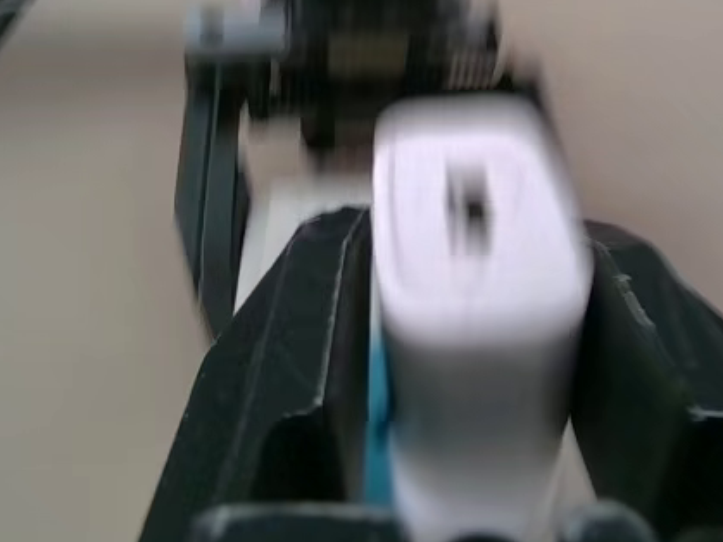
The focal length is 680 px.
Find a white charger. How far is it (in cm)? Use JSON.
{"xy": [482, 259], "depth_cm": 7.6}
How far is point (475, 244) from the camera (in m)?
0.078
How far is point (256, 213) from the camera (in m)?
0.146
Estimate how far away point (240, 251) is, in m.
0.140
